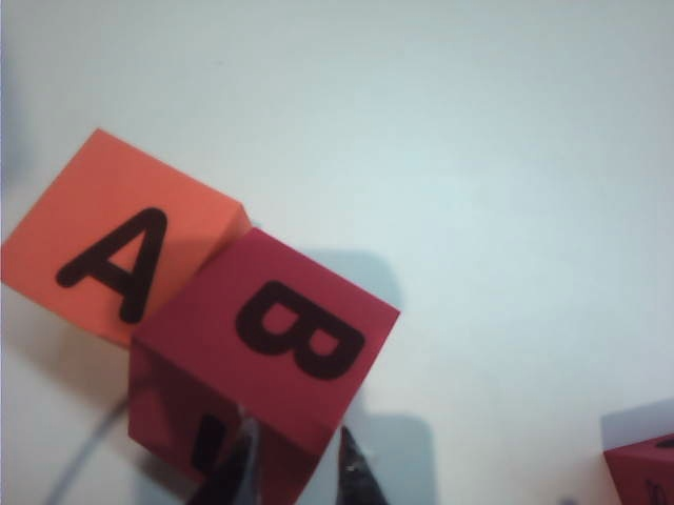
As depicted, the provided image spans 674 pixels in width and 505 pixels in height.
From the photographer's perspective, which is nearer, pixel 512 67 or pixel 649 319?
pixel 649 319

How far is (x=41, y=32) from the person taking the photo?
0.21m

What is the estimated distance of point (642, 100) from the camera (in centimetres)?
20.6

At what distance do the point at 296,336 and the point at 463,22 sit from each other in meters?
0.17

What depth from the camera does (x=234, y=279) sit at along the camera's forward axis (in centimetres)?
12.8

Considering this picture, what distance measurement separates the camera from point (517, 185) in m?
0.19

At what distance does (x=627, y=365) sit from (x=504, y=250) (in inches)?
2.28

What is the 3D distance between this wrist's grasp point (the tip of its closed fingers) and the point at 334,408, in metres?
0.02

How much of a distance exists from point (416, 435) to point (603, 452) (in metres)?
0.06

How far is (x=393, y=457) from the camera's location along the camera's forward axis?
0.529 ft

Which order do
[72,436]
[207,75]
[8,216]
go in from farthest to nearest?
[207,75] > [8,216] > [72,436]

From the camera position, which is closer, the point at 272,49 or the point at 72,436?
the point at 72,436

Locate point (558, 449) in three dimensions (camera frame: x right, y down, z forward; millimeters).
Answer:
(73, 67, 163)

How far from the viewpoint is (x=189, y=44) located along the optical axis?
211 mm

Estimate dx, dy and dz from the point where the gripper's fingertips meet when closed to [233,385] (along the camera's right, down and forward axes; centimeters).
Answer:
(-1.7, -0.6, 1.6)

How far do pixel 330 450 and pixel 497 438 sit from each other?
0.06 metres

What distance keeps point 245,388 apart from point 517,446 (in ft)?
0.34

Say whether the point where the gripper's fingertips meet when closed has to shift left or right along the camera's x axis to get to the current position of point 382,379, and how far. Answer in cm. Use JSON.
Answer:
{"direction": "right", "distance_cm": 2.3}

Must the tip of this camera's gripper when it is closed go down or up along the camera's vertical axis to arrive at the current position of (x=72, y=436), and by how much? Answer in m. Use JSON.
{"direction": "down", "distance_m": 0.025}

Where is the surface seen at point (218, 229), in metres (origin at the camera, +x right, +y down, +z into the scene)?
(-0.035, -0.006, 0.133)

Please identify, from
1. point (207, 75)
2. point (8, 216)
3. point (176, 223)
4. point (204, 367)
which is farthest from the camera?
point (207, 75)

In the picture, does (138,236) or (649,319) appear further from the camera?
(649,319)

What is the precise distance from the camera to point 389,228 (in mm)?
186

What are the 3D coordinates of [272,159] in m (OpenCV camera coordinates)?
(-0.029, -0.037, 0.195)

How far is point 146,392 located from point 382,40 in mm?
172

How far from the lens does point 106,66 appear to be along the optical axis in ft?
0.68

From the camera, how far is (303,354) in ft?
0.39
